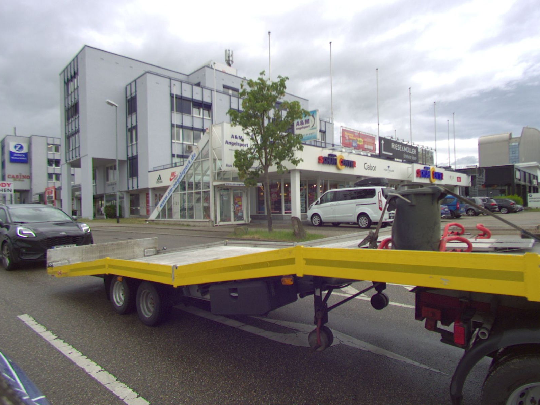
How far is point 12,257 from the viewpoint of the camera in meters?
7.60

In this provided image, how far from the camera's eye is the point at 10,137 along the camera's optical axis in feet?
233

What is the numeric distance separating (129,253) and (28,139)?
82875 mm

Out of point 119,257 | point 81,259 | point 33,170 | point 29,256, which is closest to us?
point 81,259

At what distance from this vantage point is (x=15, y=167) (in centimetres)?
7120

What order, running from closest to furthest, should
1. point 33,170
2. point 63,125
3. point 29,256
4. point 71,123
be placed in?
1. point 29,256
2. point 71,123
3. point 63,125
4. point 33,170

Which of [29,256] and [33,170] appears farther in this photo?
[33,170]

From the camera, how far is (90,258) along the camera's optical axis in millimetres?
6527

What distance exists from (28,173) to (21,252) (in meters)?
79.9

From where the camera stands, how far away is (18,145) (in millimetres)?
71317

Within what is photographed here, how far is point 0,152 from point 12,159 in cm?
1030

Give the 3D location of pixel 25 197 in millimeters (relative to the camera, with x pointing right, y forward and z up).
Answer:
(-54400, 76302, 977)

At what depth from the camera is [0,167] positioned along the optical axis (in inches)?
3038

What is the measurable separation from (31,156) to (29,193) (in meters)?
7.84

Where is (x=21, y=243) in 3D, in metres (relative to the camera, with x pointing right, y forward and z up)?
(-5.53, 7.64, -0.89)

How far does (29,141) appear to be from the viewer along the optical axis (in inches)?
2874

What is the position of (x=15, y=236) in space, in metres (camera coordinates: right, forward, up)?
(-5.67, 7.66, -0.73)

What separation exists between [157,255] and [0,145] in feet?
301

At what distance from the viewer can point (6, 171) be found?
71.5 m

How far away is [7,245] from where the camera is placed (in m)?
7.75

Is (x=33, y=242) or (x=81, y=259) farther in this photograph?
(x=33, y=242)

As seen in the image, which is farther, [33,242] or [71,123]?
[71,123]

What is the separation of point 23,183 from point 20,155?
18.5 feet
